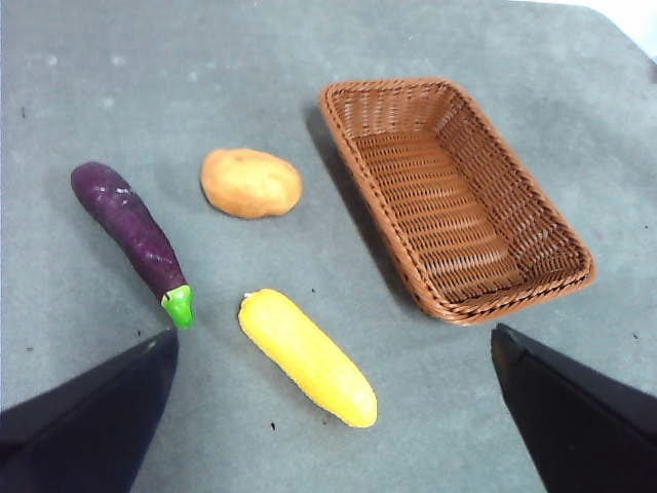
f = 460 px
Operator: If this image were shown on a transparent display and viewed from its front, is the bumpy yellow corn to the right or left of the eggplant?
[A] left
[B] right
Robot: [B]
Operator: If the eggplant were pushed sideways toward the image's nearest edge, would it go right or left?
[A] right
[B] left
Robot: [B]
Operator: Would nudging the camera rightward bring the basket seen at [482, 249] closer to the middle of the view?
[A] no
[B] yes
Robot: [B]
